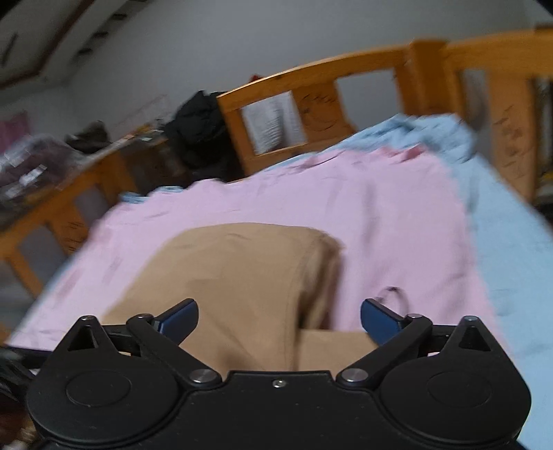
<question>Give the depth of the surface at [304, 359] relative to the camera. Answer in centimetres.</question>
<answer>16.2 cm</answer>
